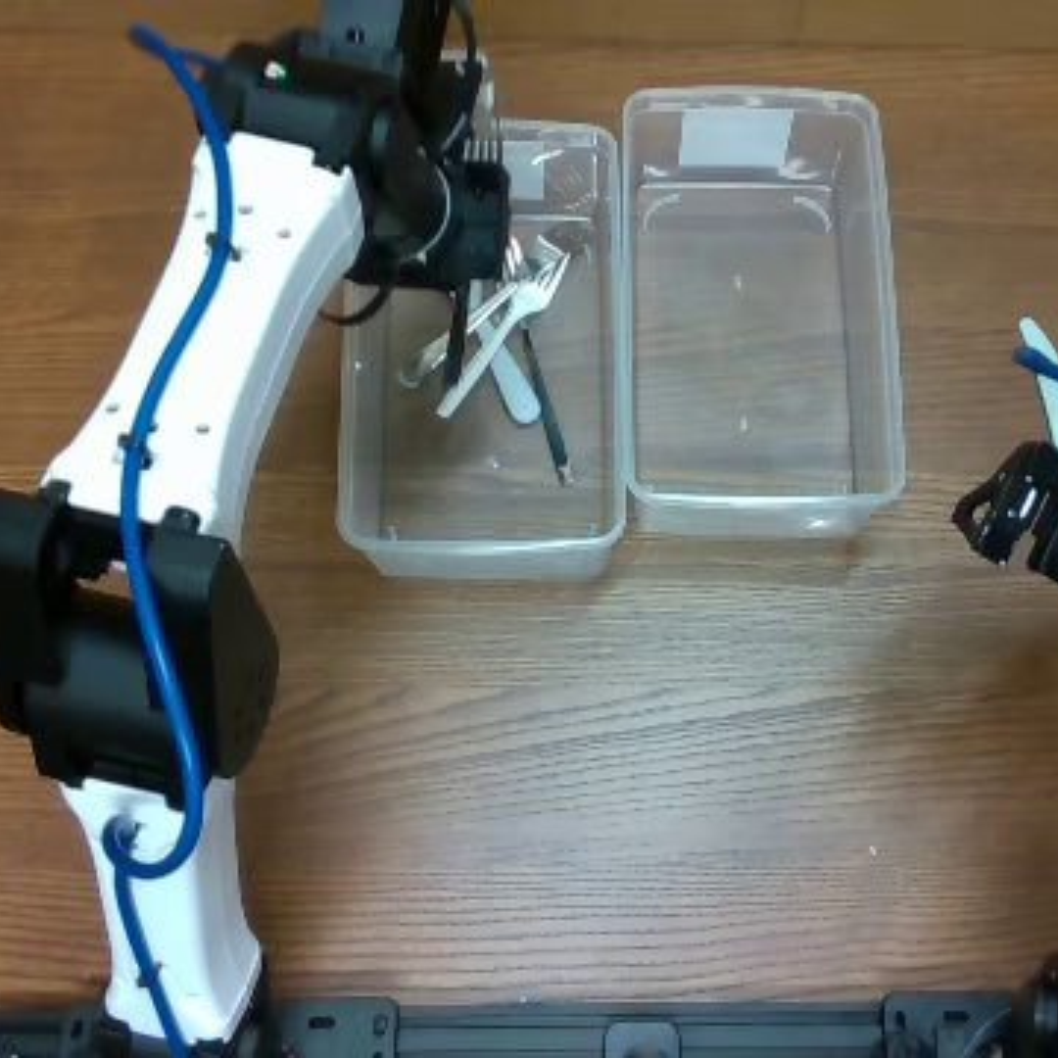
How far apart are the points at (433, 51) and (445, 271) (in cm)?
12.2
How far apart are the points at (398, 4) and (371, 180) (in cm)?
9.5
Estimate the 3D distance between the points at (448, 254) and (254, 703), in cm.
30.1
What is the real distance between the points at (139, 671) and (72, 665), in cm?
2.6
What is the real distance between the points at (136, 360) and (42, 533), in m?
0.08
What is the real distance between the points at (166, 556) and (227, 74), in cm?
22.2
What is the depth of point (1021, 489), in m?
0.70
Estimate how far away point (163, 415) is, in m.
0.49
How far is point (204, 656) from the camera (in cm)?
47.5
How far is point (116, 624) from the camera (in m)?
0.52
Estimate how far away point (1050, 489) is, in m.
0.71
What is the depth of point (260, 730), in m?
0.55
